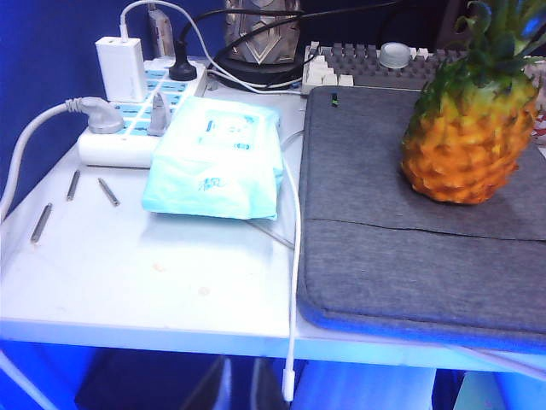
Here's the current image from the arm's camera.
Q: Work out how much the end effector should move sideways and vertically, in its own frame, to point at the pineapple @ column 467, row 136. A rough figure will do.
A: right: 6 inches; down: 1 inch
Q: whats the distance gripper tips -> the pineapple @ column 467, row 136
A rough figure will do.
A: 12 inches
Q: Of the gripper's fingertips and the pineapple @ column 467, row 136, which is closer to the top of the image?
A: the pineapple @ column 467, row 136
